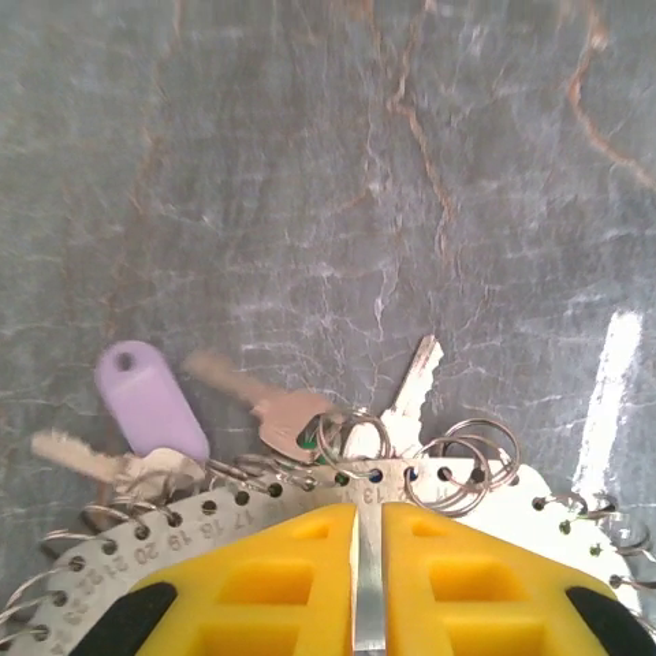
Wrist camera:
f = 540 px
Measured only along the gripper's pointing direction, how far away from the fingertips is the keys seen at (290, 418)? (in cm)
7.0 cm in the pointing direction.
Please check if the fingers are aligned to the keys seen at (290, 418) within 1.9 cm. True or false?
false
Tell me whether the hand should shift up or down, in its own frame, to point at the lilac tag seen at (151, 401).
It's down.
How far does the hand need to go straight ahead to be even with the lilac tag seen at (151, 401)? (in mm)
That'd be 73 mm.
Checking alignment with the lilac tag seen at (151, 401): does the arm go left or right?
Going by the photo, left.
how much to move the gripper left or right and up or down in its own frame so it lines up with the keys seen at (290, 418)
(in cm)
It's 2.5 cm left and 2.6 cm down.
